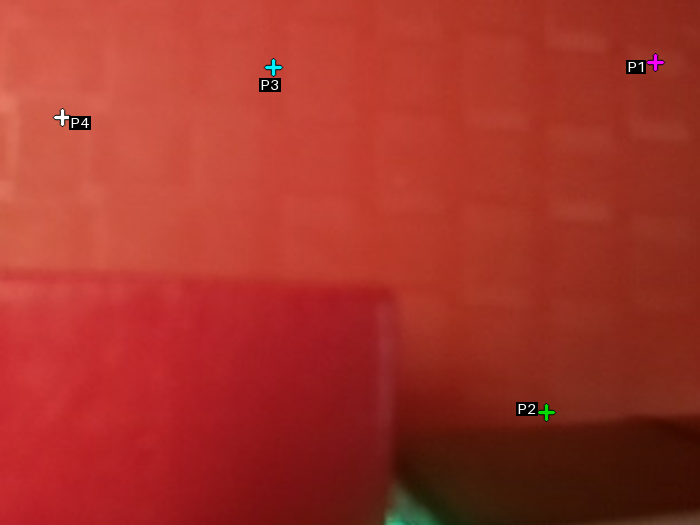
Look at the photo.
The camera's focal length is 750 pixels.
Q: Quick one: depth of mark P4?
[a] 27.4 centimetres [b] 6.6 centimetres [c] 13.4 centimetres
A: b
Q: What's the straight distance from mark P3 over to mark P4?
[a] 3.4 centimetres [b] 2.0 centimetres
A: b
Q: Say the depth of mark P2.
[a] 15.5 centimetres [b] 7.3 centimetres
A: b
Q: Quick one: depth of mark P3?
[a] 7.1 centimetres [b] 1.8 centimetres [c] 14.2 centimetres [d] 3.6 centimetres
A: a
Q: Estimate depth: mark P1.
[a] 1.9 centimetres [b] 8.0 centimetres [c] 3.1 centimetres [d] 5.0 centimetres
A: b
